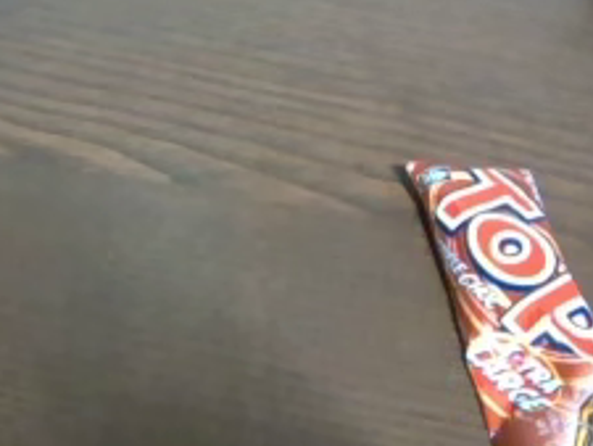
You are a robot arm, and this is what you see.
- Would you say pixel 191,304 lies more than 400mm from where the camera is?
(1) Yes
(2) No
- 2
- Would you say pixel 96,38 lies more than 500mm from where the camera is?
(1) Yes
(2) No
- 2
- Would you say pixel 480,310 lies more than 700mm from where the camera is?
(1) Yes
(2) No
- 2
- Would you say pixel 575,75 lies more than 200mm from where the camera is?
(1) Yes
(2) No
- 1
